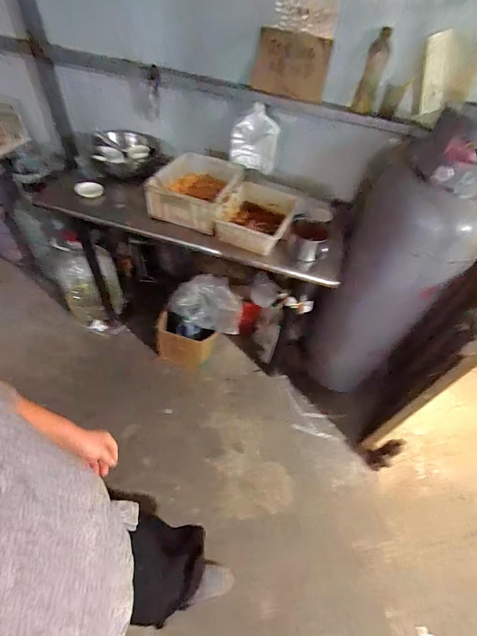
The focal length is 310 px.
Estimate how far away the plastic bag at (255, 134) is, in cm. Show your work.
Endpoints: (260, 102), (260, 173)
True span ≈ 27.3 cm
Span in pixels = 173 - 102 = 71 px
Distance from the camera = focal length × true span / span in pixels = 310 × 27.3 / 71 = 119.2 cm
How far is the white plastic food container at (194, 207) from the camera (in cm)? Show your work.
Endpoints: (148, 214), (243, 170)
True span ≈ 39.2 cm
Span in pixels = √((243 - 148)² + (214 - 170)²) = 105 px
Distance from the camera = focal length × true span / span in pixels = 310 × 39.2 / 105 = 115.7 cm
